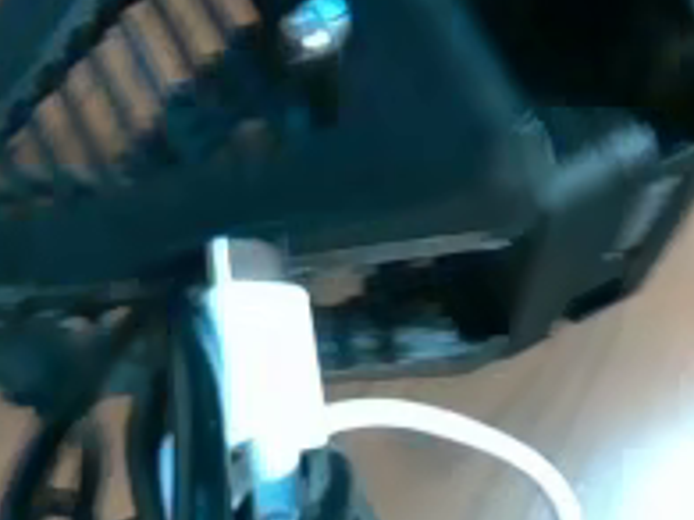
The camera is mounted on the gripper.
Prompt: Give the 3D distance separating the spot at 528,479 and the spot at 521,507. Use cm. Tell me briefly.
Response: distance from the spot at 528,479 to the spot at 521,507 is roughly 2.0 cm

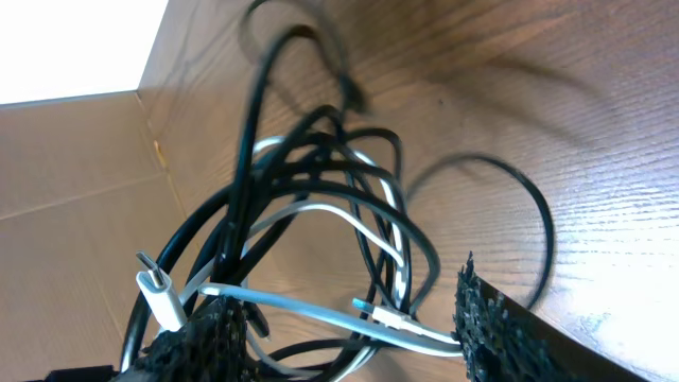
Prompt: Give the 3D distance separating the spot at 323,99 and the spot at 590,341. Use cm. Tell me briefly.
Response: distance from the spot at 323,99 to the spot at 590,341 is roughly 32.1 cm

